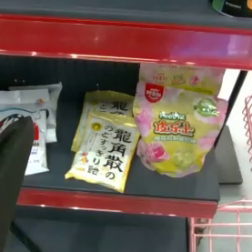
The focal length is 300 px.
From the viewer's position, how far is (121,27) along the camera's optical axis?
306 millimetres

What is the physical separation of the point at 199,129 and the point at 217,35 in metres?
0.279

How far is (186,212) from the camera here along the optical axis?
0.642 metres

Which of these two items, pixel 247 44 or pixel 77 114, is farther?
pixel 77 114

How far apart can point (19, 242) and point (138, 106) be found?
67.0 centimetres

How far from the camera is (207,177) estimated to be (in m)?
0.662

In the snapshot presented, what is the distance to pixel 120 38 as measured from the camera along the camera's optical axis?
311 millimetres

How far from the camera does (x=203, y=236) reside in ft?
3.253

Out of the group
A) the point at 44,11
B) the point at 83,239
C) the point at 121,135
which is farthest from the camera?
the point at 83,239

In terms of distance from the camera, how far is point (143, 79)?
1.920 feet

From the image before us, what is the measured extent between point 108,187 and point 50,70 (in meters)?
0.340

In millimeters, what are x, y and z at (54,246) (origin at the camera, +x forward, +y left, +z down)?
(949, 234, 390)

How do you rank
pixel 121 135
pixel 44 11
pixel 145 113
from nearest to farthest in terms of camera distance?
pixel 44 11
pixel 145 113
pixel 121 135

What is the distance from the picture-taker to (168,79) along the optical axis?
610 mm

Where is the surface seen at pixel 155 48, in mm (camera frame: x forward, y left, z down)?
(314, -31, -80)

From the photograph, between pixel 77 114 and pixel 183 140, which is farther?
pixel 77 114

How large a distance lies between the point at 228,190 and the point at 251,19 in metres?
1.001

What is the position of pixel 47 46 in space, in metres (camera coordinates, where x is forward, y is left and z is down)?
(0.318, 0.083, -0.085)

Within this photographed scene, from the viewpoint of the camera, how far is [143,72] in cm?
61.1

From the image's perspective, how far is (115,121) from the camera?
2.362 feet

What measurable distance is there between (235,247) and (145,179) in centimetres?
54.5

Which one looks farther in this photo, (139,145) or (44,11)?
(139,145)

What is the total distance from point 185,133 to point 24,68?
1.461 ft
